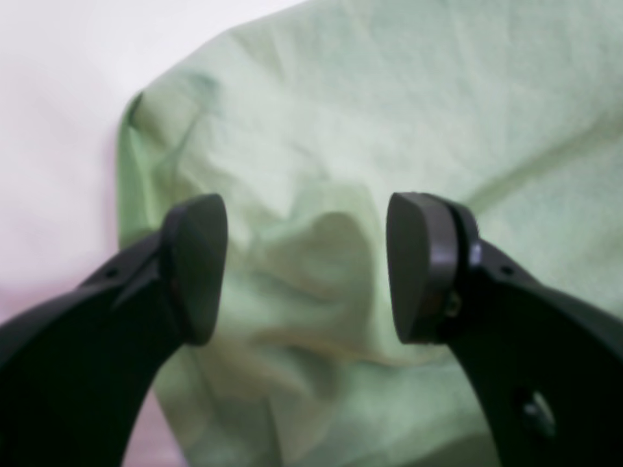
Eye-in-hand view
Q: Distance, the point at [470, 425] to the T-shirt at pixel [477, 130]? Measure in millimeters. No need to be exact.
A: 118
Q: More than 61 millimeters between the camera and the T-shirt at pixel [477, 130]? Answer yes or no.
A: yes
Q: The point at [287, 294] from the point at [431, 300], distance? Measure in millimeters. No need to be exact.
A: 77
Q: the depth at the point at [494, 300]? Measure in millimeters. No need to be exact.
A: 73
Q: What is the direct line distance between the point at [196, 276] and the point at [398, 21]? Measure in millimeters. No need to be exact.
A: 140
